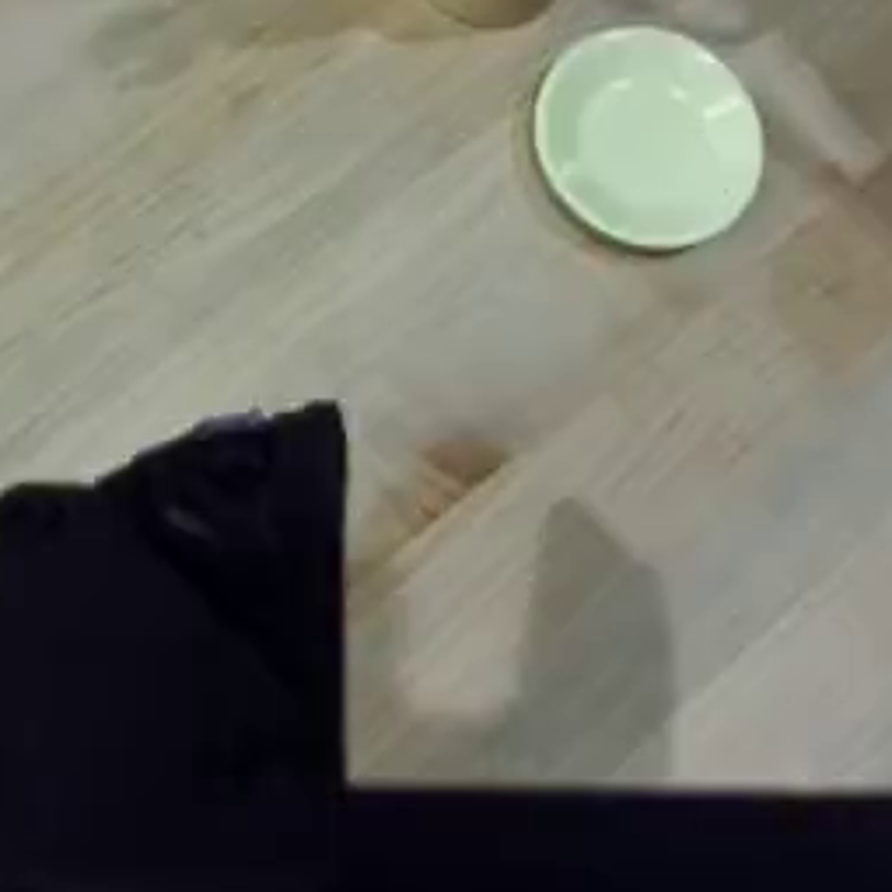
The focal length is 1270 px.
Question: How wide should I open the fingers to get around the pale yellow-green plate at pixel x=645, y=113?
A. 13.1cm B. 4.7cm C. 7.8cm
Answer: C

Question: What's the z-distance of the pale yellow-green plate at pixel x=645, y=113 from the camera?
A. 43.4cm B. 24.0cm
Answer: A

